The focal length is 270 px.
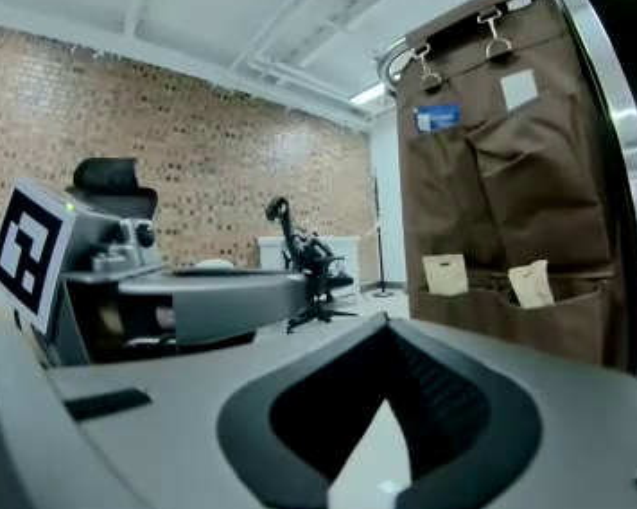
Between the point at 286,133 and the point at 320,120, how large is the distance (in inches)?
22.96

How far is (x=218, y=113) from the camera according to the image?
2651mm

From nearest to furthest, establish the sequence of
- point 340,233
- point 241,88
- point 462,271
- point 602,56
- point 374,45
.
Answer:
point 602,56 < point 462,271 < point 374,45 < point 241,88 < point 340,233

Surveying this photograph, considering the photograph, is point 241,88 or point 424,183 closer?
point 424,183

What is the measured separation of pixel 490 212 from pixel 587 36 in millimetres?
216

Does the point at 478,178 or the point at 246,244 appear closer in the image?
the point at 478,178

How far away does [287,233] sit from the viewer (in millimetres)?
2241

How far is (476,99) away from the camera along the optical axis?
0.255m

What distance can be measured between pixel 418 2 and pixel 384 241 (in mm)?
2938

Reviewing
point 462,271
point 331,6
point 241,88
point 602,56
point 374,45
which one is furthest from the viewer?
point 241,88

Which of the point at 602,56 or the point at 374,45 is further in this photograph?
the point at 374,45

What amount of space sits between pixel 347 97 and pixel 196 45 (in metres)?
1.938

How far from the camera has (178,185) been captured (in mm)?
2529

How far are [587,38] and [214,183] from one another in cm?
294.8

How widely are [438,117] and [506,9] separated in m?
0.184

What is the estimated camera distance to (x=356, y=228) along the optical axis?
373.1 centimetres

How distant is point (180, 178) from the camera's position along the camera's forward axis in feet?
8.292

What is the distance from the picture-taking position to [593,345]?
17.6cm

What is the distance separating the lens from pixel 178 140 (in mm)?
2479

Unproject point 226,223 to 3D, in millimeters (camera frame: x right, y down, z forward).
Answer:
(-934, -291, 2817)

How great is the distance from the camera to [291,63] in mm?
2614

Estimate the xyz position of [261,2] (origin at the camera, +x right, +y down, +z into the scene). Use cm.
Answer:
(-63.6, -206.1, 172.0)

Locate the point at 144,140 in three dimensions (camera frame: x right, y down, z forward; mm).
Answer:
(-1684, -944, 2306)
